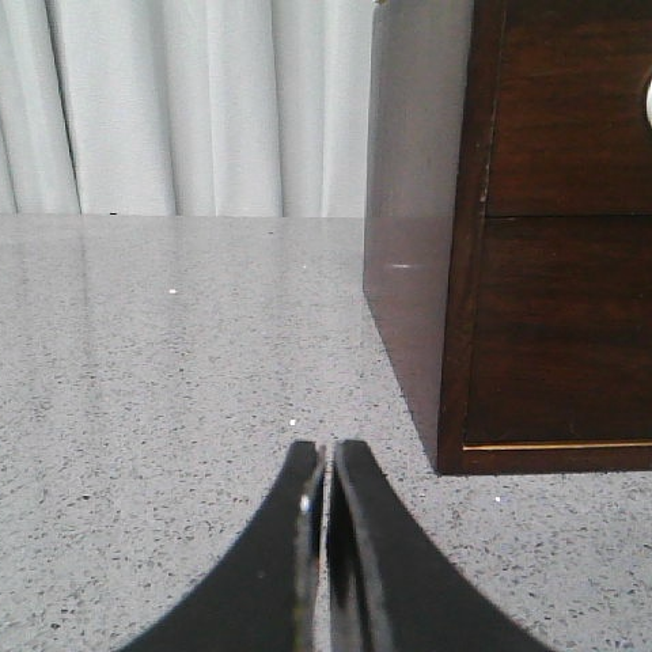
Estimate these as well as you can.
> Relative to my fingertips, how far to the side is the drawer @ 572,122?
Right: 0.093 m.
> What is the vertical displacement of the drawer @ 572,122 from the gripper axis in the gripper's frame?
Up: 0.045 m.
> Along the approach direction, how far must the gripper still advance to reach the drawer @ 572,122?
0.157 m.
